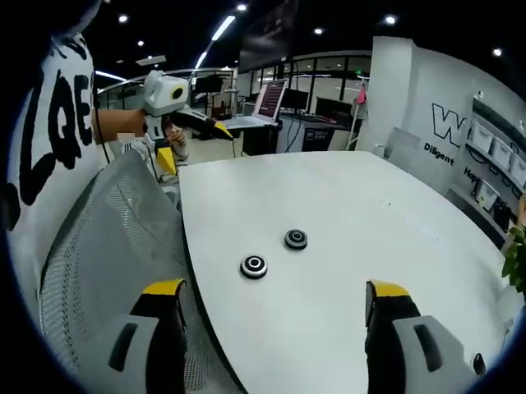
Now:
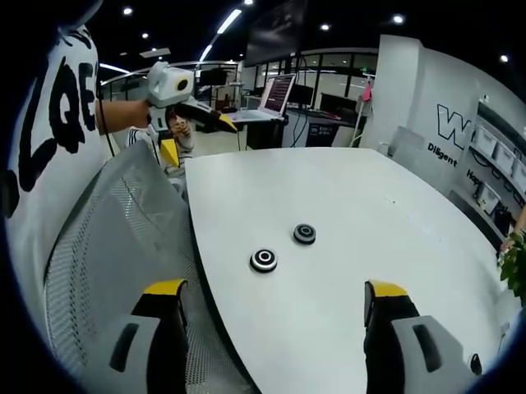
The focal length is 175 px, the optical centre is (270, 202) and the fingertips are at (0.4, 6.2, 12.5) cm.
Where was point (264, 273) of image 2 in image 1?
[255, 279]
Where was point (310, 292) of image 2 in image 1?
[301, 297]
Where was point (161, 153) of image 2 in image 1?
[158, 161]
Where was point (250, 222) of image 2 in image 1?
[241, 228]
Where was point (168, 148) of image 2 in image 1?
[164, 156]
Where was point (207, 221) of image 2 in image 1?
[199, 228]
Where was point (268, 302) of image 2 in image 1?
[258, 308]
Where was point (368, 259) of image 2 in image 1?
[363, 261]
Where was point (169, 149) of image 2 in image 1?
[166, 157]
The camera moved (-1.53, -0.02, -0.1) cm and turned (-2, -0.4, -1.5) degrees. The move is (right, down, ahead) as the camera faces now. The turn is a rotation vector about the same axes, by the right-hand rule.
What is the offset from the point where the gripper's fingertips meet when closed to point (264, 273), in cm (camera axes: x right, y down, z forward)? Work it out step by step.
Match in image 1: (255, 279)
Lens distortion: small
With the camera's turn undone = (255, 279) rotated by (2, 0.4, 1.5) degrees = (255, 271)
Shift in x = 255 - 264 = -9 px, too small to triangulate
Estimated depth ~ 26.1 cm
Right of the camera ~ -0.9 cm
Down from the camera ~ 11.3 cm
Offset = (right, down, depth) - fingertips = (-0.9, 11.3, 26.1) - (0.4, 6.2, 12.5) = (-1.3, 5.1, 13.6) cm
Would the fingertips close on that exact spot? no
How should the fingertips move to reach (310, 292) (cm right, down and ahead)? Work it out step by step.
Match in image 1: (301, 297)
Lens distortion: too large to triangulate
Estimated depth ~ 23.8 cm
Right of the camera ~ 6.1 cm
Down from the camera ~ 13.9 cm
Offset = (right, down, depth) - fingertips = (6.1, 13.9, 23.8) - (0.4, 6.2, 12.5) = (5.7, 7.7, 11.3) cm
Would the fingertips close on that exact spot? no
